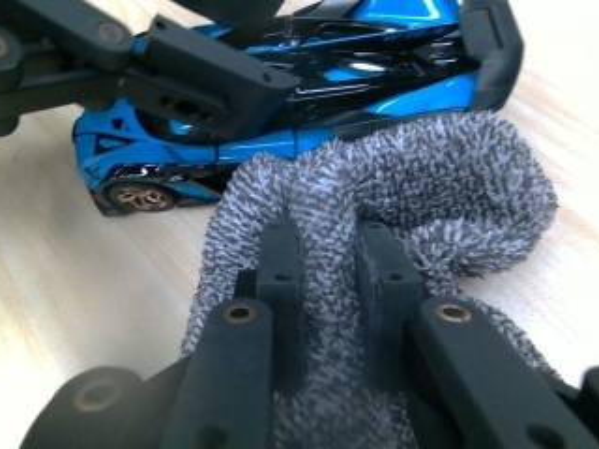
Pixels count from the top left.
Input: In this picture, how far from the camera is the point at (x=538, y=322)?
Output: About 4.5 inches.
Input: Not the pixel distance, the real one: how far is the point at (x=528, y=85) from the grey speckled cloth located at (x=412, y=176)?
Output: About 3.6 inches.
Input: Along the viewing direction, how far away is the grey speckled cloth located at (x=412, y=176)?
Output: About 3.3 inches.
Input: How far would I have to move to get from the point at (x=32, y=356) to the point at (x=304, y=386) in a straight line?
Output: About 4.4 inches.
